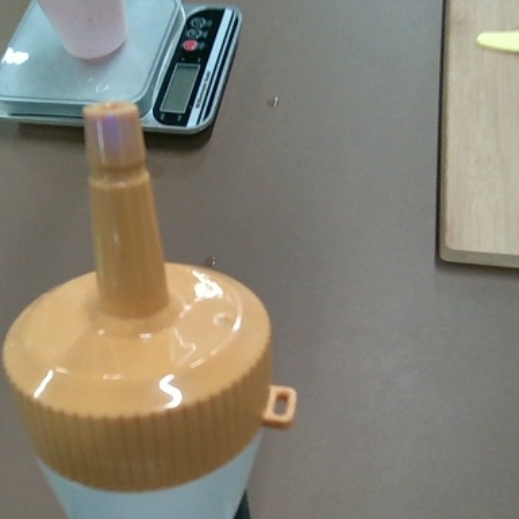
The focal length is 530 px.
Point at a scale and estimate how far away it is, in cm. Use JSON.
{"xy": [169, 68], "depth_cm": 44.4}
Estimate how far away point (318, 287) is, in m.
0.36
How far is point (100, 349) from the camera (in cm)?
8.6
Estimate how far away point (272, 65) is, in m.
0.46
